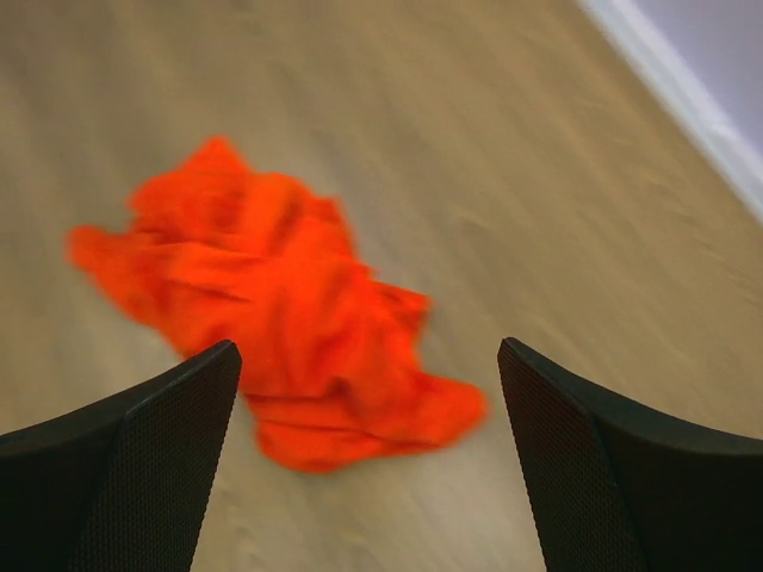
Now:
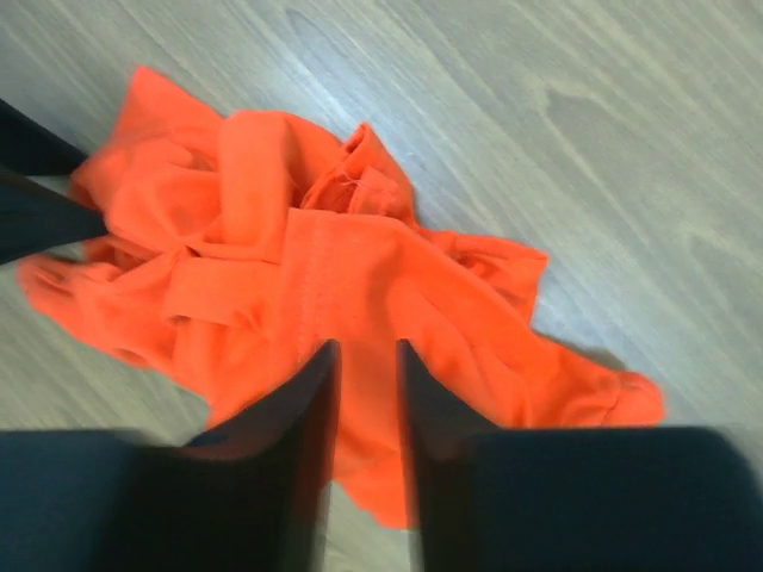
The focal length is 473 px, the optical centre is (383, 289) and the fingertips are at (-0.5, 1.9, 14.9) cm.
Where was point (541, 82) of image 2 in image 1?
[460, 212]
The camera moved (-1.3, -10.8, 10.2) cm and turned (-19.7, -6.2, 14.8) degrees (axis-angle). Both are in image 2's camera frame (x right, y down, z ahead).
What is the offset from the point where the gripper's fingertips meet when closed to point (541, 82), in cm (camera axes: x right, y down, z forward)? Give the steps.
Same point in image 1: (460, 212)
Lens distortion: small
With the camera's turn undone = (460, 212) rotated by (19.7, 6.2, -14.8) degrees = (479, -4)
Parallax in y = -4 - 82 = -86 px
Pixels from centre = -4 - 289 = -293 px
Depth = (focal length · move down - pixels from centre · move ahead) / parallax = (473 · (-10.8) - (-293) · 10.2) / (-86) = (-5108.4 - (-2988.6)) / (-86) = -2119.8 / (-86) = 24.6 cm
Right of the camera = (x - centre x) · depth / focal length = (541 - 383) · 24.6 / 473 = 8.2 cm
Down from the camera = (y - centre y) · depth / focal length = (82 - 289) · 24.6 / 473 = -10.8 cm
Offset = (right, down, depth) - fingertips = (8.2, -10.8, 24.6) - (-0.5, 1.9, 14.9) = (8.7, -12.7, 9.7) cm
Between the fingers? no
